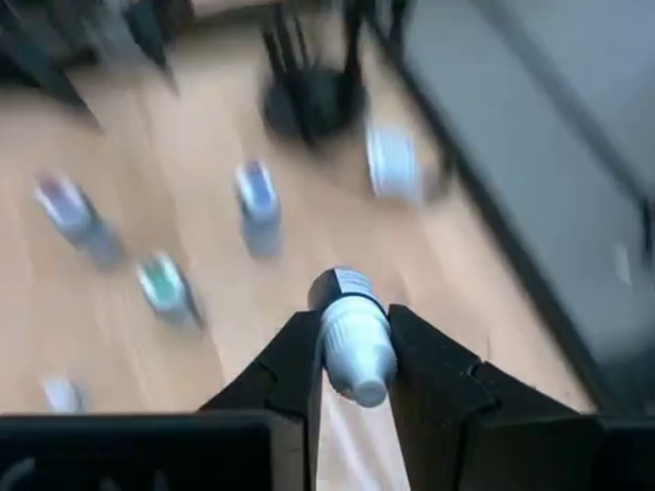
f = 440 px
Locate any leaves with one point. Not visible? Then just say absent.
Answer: absent
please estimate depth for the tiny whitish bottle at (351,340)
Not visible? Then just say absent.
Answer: 93 mm
